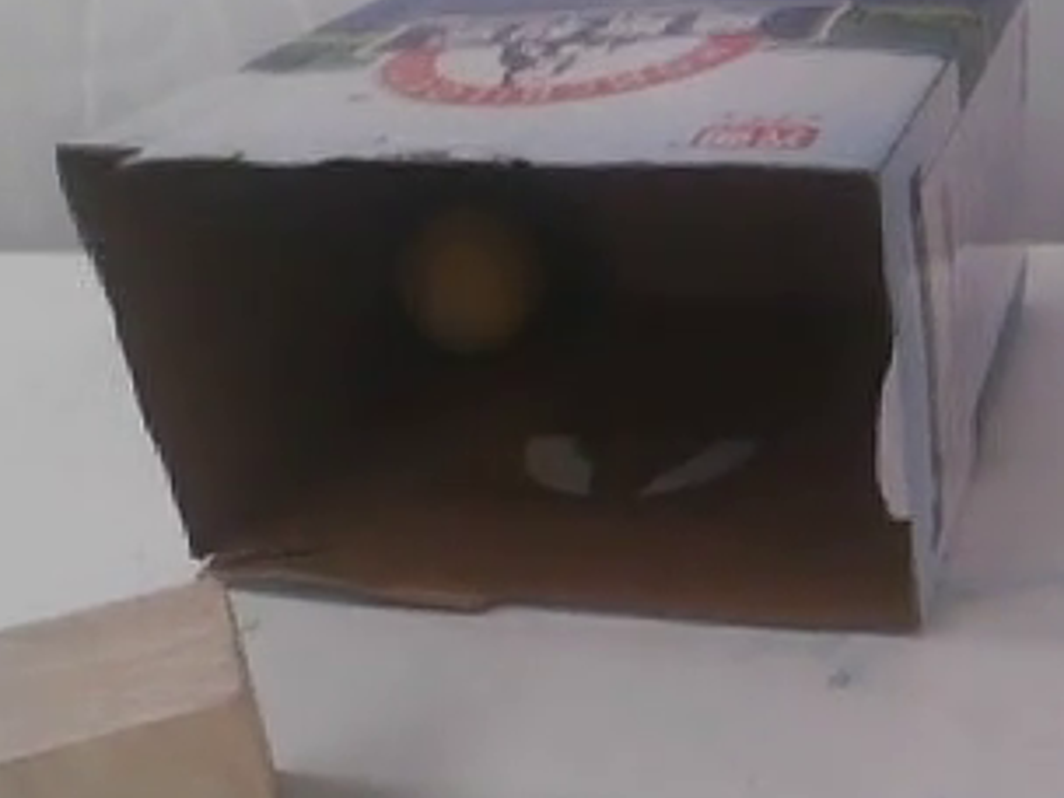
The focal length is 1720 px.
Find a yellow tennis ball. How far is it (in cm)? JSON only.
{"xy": [474, 274], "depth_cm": 63.7}
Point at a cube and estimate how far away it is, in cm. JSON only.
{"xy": [127, 771], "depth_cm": 38.1}
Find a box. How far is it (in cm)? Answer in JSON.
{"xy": [610, 85], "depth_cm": 48.9}
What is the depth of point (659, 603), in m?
0.498
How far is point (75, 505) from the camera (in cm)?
61.6
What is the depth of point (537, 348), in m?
0.665
